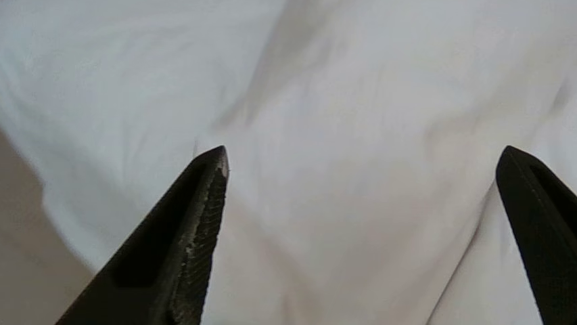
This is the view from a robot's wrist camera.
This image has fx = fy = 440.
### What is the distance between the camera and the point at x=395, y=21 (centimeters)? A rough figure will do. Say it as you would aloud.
thirty-five centimetres

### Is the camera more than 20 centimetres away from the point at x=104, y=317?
no

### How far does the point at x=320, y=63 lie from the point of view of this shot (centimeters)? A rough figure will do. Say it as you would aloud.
thirty-four centimetres

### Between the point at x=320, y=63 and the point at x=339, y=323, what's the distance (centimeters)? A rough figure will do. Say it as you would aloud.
nineteen centimetres

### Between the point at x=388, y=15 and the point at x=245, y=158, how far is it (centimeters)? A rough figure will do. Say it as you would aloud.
sixteen centimetres

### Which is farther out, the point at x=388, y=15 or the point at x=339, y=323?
the point at x=388, y=15

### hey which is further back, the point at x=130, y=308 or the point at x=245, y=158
the point at x=245, y=158

